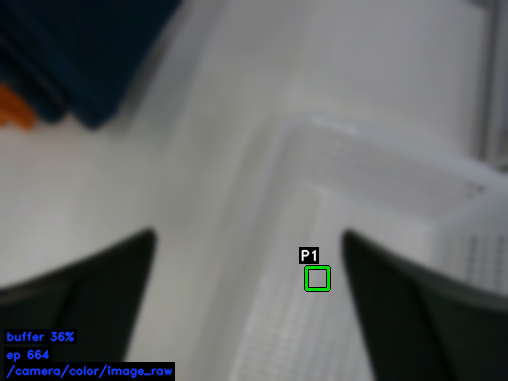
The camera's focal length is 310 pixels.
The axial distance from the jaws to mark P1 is 7.3 cm.
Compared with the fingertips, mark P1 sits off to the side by 7.7 cm right.
